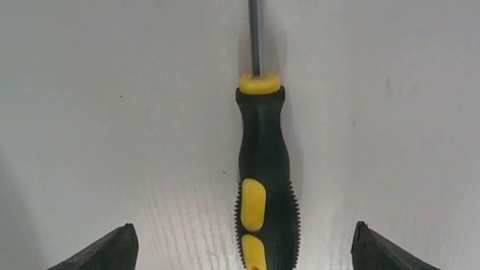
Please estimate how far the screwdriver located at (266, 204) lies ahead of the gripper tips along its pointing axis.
Close to 1.3 in.
